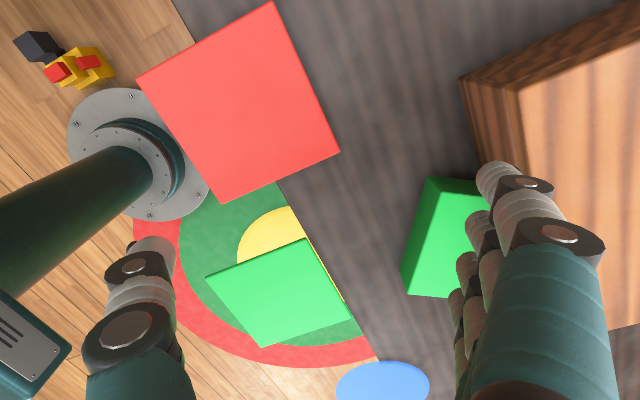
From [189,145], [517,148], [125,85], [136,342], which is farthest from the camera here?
[125,85]

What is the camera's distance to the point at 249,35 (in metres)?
0.198

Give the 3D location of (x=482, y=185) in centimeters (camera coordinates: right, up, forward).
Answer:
(6.4, 0.6, 11.9)

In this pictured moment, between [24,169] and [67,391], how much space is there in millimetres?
1364

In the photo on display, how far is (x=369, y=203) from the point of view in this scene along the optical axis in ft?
0.850

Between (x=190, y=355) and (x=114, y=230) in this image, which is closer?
(x=114, y=230)

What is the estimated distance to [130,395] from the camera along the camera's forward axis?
7.1 cm

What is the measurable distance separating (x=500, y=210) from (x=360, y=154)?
151 mm

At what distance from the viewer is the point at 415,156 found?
0.789ft

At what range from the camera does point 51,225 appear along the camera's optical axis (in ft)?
1.970

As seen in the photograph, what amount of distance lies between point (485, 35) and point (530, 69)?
2.19 inches

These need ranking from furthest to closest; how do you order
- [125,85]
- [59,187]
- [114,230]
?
1. [114,230]
2. [125,85]
3. [59,187]

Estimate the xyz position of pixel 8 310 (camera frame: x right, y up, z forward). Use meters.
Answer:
(-0.404, -0.143, 0.392)

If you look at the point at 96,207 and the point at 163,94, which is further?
the point at 96,207

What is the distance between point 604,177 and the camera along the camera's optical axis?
166 mm

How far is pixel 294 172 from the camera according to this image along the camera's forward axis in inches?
9.52

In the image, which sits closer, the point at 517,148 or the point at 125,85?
the point at 517,148

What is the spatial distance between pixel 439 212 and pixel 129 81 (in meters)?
1.084

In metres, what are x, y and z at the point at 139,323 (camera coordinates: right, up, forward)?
(-0.054, -0.037, 0.090)

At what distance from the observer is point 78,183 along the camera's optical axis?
0.700m

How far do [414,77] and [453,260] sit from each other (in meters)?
0.146

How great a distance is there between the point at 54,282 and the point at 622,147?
5.964 ft

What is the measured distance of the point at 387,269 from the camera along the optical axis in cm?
29.1
